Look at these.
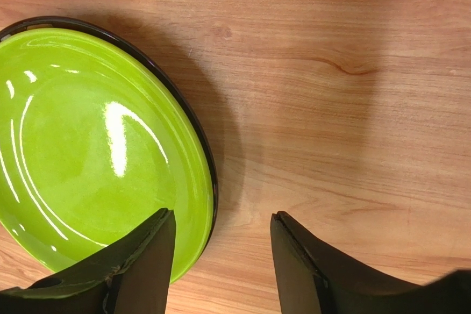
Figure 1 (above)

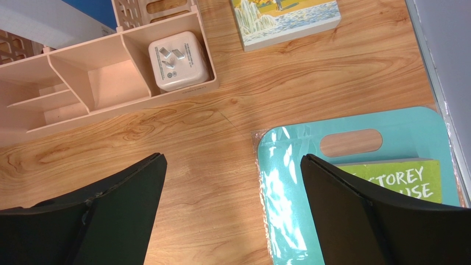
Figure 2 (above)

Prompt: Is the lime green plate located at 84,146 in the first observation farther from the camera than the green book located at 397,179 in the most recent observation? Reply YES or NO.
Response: NO.

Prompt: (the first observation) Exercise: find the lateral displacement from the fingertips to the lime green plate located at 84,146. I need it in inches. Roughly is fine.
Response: Left by 3 inches.

